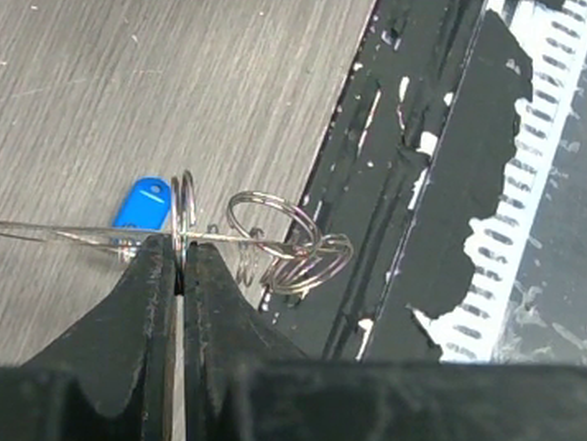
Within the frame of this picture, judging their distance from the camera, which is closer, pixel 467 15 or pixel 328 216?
pixel 328 216

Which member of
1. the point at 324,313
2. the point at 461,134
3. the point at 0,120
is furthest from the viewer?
the point at 461,134

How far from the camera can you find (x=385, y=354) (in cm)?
39.6

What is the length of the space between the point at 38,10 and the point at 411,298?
0.25 m

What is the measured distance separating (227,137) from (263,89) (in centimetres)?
3.4

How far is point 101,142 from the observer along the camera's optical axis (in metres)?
0.36

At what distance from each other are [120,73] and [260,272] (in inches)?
5.11

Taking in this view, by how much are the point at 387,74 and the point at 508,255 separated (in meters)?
0.12

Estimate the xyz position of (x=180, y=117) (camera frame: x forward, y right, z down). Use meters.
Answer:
(0.375, -0.061, -0.055)

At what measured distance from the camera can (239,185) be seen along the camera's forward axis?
1.253 feet

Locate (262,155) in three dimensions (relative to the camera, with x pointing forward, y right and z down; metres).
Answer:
(0.386, -0.018, -0.036)

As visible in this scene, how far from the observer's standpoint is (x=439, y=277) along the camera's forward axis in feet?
1.33

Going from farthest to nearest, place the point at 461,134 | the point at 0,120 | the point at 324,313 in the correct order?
1. the point at 461,134
2. the point at 324,313
3. the point at 0,120

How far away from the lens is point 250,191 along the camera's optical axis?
380mm

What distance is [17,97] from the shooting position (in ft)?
1.16

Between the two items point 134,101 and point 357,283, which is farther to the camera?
point 357,283

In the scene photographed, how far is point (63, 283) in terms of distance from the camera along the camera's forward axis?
0.35 metres

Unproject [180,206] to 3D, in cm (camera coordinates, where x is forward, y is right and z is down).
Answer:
(36.6, -5.9, -0.7)

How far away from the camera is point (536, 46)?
43.4 cm

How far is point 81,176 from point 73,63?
6.1 cm

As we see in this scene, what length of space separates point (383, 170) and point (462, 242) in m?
0.06

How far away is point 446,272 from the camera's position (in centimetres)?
40.8

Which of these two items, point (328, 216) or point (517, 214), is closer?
point (328, 216)
